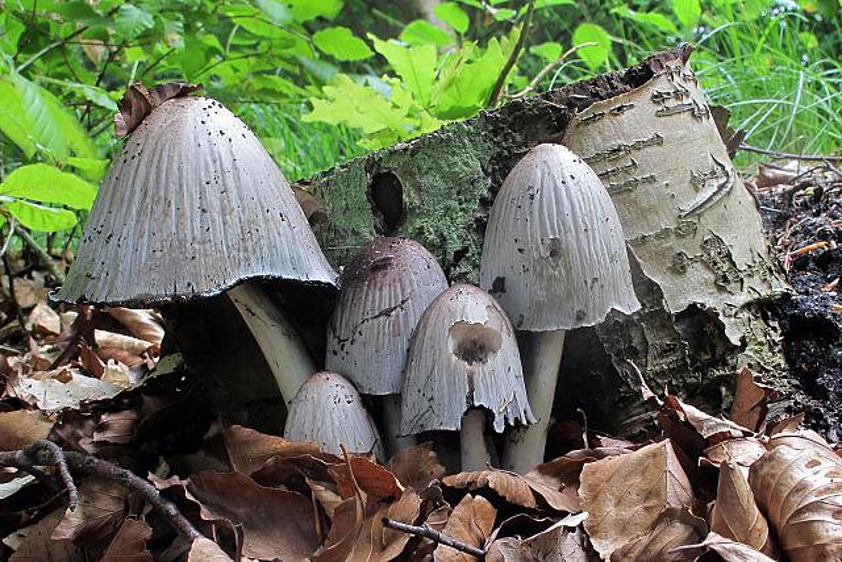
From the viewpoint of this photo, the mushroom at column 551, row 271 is 37.0 cm away.
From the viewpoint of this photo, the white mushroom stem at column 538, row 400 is 39.2 cm away.
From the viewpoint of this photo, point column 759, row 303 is 42.4 cm away.
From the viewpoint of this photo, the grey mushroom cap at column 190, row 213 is 35.6 cm away.
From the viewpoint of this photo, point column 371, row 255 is 39.4 cm away.
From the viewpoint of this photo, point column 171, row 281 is 35.0 cm away.
